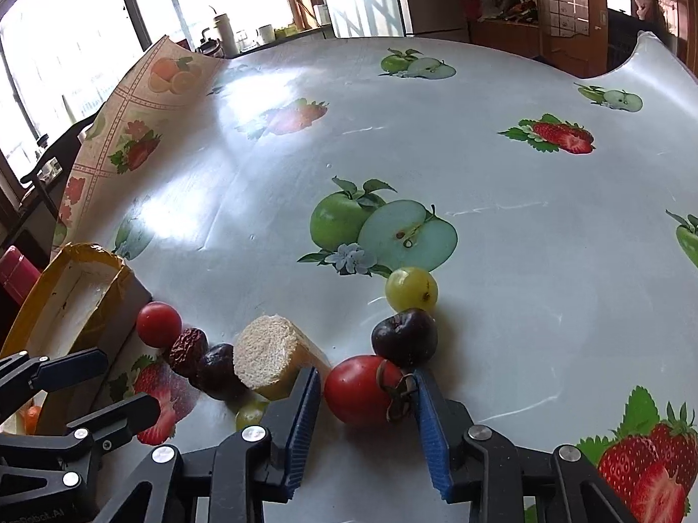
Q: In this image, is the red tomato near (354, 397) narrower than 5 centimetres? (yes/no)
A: Yes.
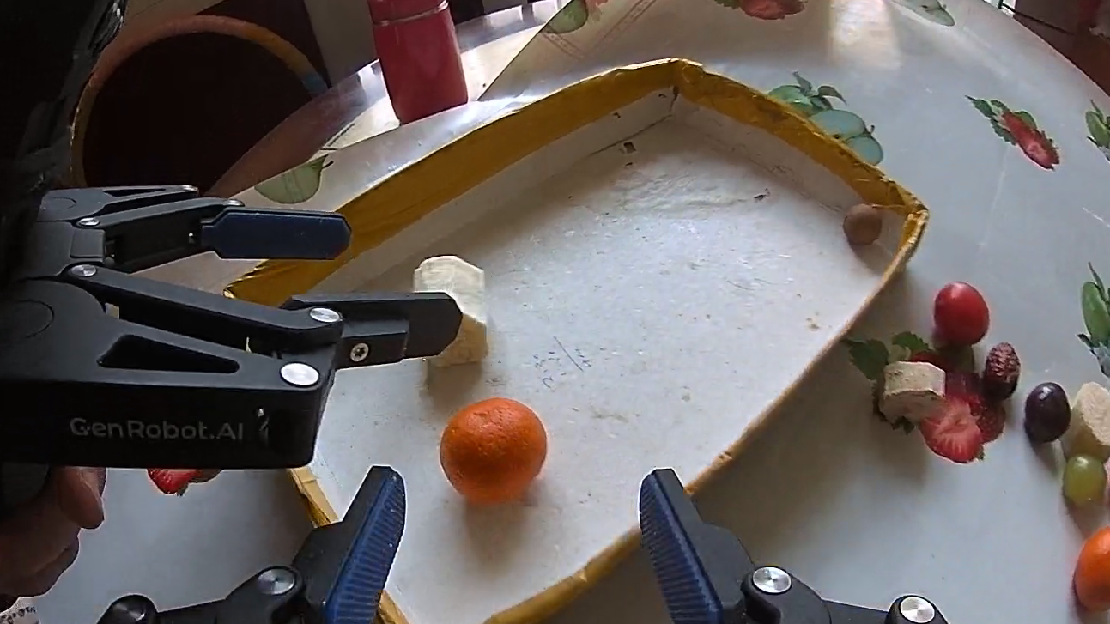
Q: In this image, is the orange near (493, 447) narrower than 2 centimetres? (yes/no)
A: No.
